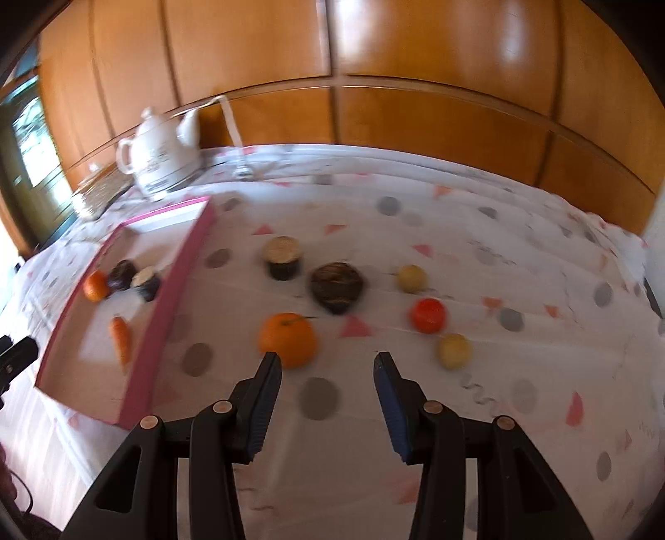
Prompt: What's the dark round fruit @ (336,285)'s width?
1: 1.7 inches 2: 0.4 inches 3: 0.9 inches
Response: 1: 1.7 inches

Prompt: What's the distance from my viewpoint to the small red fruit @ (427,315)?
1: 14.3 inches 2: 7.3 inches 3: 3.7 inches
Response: 2: 7.3 inches

